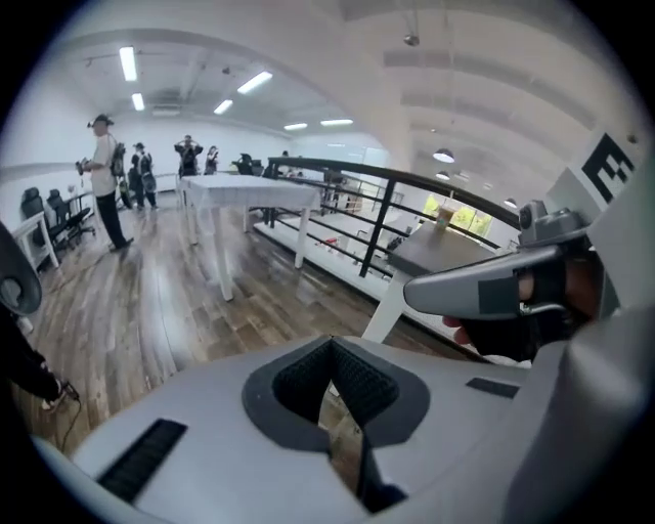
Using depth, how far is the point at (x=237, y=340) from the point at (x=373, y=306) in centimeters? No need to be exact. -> 100 centimeters
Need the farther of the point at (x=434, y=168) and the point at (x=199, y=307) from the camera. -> the point at (x=434, y=168)
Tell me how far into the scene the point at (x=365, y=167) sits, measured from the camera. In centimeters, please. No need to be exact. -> 106 centimeters
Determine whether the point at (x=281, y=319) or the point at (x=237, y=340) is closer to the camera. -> the point at (x=237, y=340)
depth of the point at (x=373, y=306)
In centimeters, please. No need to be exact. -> 122 centimeters
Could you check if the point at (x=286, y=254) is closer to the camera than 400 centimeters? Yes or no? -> yes
